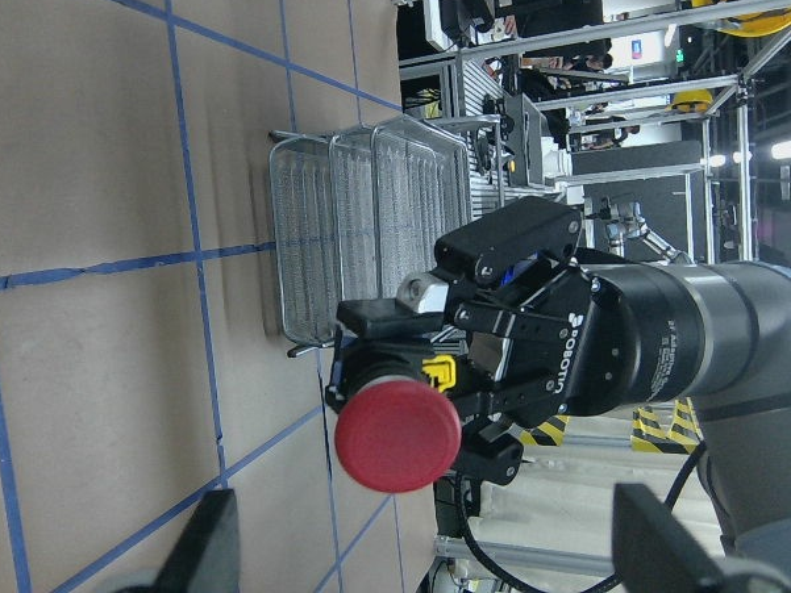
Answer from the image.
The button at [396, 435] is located 5.5 centimeters from the end effector's fingertips.
